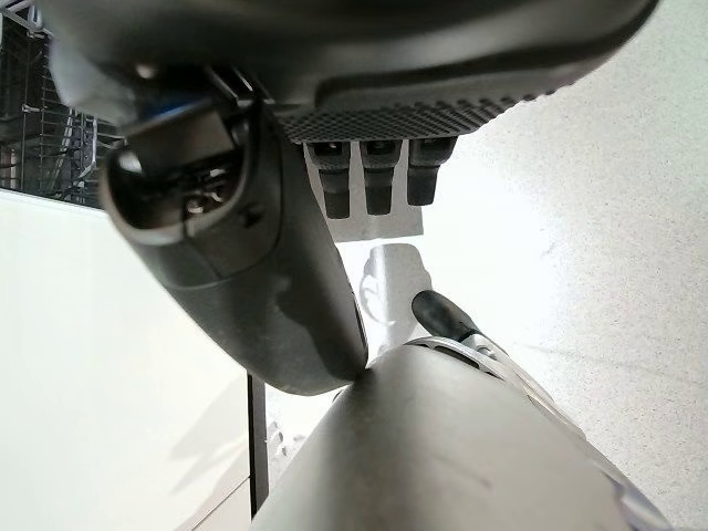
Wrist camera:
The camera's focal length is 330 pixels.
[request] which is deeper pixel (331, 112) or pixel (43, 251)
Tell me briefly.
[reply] Farther: pixel (43, 251)
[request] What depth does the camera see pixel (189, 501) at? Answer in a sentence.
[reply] It's about 48.3 cm away.
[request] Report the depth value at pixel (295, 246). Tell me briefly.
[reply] Roughly 6.3 cm.
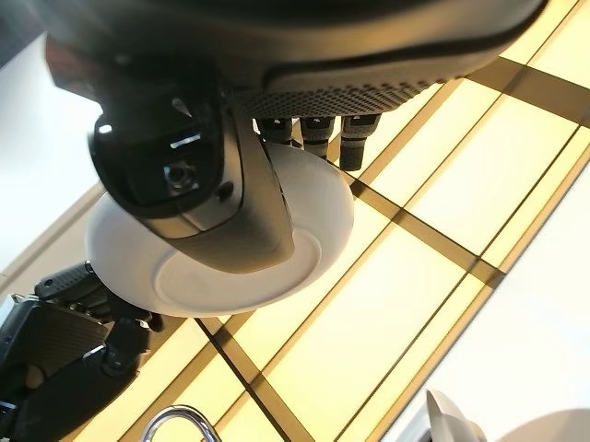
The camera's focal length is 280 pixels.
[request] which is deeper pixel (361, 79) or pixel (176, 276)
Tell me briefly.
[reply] Farther: pixel (176, 276)
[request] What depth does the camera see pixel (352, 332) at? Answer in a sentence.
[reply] It's about 57.7 cm away.
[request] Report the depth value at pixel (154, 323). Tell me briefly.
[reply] Roughly 25.3 cm.
